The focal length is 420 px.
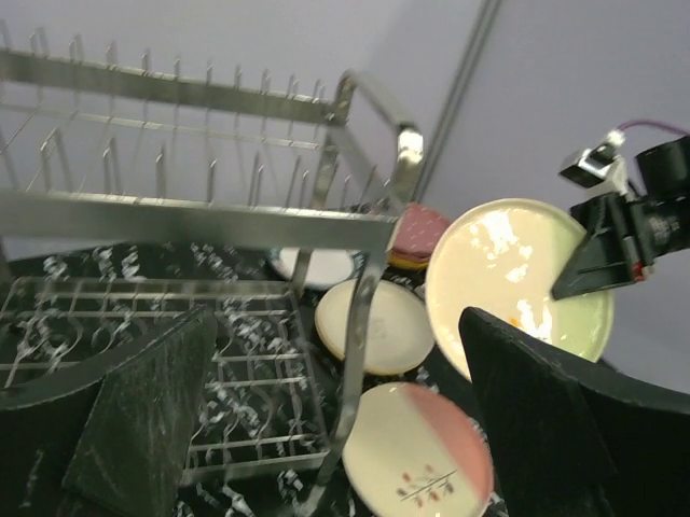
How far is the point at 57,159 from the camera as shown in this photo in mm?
614

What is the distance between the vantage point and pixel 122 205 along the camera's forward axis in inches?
9.43

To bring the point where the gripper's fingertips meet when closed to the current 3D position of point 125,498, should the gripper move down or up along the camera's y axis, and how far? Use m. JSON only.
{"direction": "down", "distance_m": 0.029}

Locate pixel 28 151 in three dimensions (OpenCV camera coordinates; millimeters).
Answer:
(-449, -157, 586)

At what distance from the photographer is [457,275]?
0.454 metres

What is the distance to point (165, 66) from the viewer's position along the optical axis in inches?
24.08

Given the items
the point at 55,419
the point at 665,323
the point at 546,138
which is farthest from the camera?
the point at 546,138

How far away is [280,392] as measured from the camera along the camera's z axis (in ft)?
1.951

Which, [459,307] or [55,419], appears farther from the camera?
[459,307]

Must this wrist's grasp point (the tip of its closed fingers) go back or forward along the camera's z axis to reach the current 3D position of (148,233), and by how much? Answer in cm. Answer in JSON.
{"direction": "forward", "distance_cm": 10.6}

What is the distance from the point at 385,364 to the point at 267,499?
26.2 cm

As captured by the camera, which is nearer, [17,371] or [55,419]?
[55,419]

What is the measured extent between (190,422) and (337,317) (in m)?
0.598

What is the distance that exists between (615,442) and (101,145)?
738 mm

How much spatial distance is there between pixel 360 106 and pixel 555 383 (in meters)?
0.867

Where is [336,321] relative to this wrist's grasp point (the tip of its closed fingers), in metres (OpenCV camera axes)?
(-0.014, 0.080, 0.558)

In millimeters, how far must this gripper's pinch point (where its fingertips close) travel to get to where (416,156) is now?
216

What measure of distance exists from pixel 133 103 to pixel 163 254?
26.2cm

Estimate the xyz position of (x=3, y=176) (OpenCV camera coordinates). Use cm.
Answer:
(-48.7, -12.3, 59.0)

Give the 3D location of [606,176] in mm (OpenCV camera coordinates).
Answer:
(287, -96, 460)

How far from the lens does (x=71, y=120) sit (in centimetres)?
58.9

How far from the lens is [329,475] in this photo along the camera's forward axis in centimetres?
50.3

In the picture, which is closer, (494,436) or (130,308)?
(494,436)

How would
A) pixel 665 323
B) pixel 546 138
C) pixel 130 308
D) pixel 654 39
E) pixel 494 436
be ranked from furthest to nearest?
pixel 546 138 > pixel 665 323 > pixel 654 39 > pixel 130 308 > pixel 494 436

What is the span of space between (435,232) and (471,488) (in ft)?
1.786

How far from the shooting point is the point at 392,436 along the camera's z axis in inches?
22.59

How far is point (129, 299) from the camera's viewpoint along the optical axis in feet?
2.147
